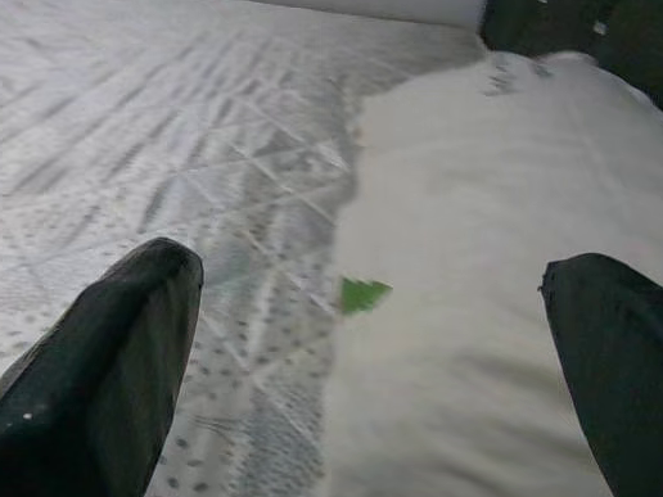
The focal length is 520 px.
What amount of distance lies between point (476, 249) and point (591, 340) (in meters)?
0.243

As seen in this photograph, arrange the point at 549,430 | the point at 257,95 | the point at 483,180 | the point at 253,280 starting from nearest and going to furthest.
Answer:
the point at 549,430 < the point at 483,180 < the point at 253,280 < the point at 257,95

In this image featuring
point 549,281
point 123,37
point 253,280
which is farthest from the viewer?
point 123,37

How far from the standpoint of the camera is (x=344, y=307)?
0.360 m

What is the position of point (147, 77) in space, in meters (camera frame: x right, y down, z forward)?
(-0.304, -0.282, 0.859)

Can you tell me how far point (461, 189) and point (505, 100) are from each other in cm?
14.0

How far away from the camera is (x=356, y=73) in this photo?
0.996m

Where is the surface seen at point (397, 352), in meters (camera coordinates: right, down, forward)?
(0.039, 0.060, 0.302)

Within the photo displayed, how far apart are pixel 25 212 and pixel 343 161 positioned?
38.2 cm

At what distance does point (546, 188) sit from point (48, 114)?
662mm

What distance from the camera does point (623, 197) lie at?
32.4 cm

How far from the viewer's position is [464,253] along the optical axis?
328mm

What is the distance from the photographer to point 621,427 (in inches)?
3.08

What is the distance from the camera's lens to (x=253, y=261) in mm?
515

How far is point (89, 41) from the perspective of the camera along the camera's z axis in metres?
0.972

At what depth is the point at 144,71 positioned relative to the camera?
88.4 centimetres

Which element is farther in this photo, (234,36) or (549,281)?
(234,36)

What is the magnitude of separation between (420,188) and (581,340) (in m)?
0.319

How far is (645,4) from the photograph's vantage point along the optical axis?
23.32 inches

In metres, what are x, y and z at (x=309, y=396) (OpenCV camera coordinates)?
(-0.017, 0.112, 0.398)

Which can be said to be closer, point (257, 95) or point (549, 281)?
point (549, 281)

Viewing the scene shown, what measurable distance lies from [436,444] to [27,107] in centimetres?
72.5

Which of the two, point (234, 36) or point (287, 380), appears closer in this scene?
point (287, 380)
